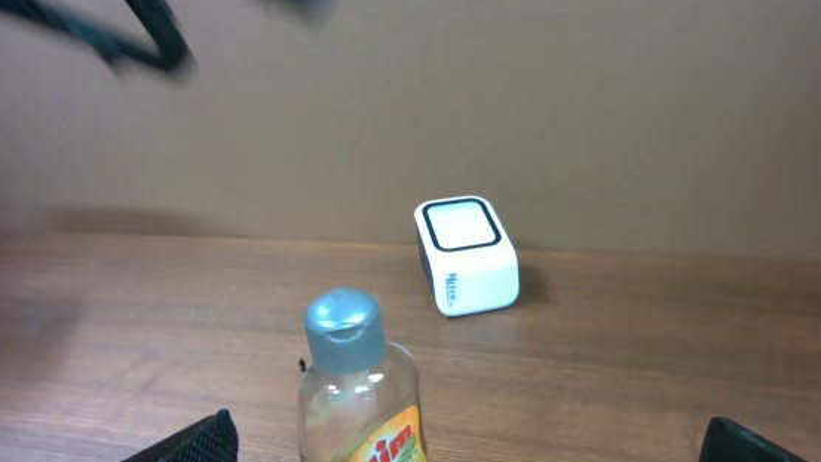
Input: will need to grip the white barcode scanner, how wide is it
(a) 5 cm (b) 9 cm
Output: b
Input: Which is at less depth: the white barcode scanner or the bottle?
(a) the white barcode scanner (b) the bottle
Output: b
